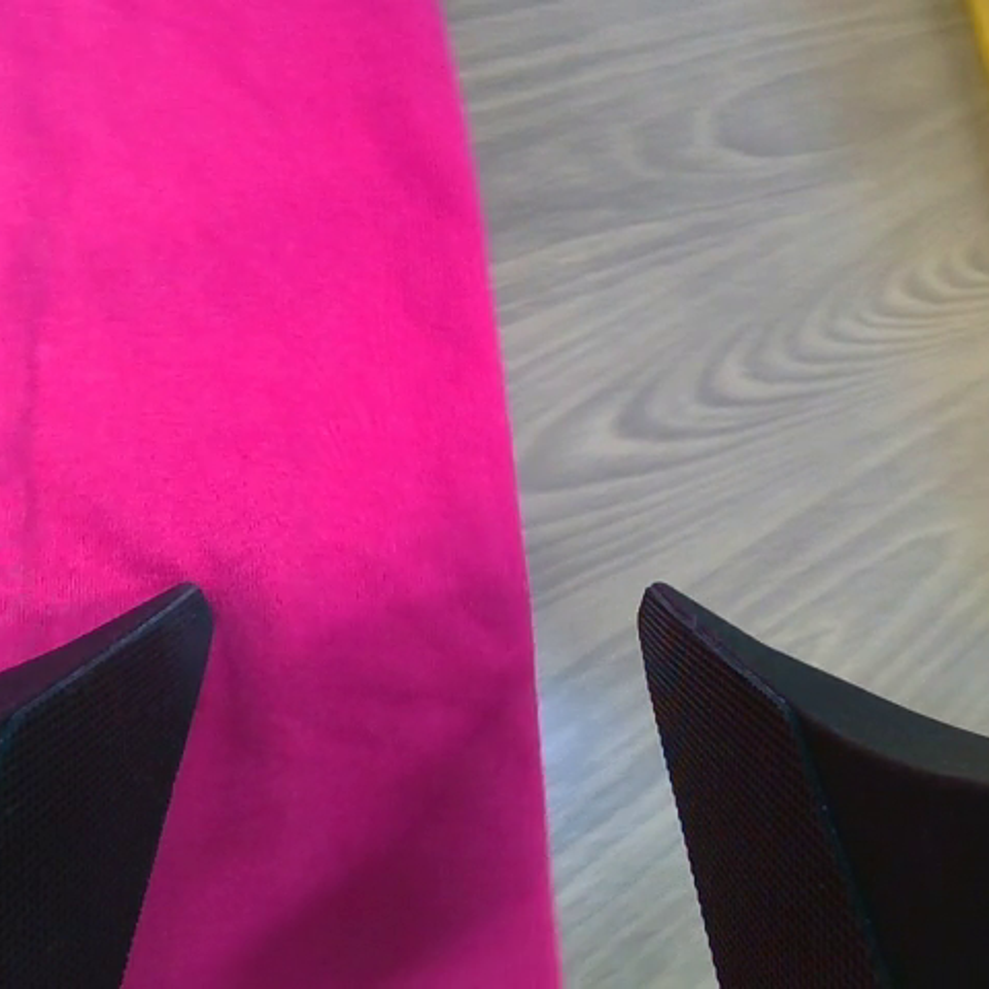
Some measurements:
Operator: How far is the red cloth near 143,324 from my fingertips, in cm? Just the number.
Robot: 7.9
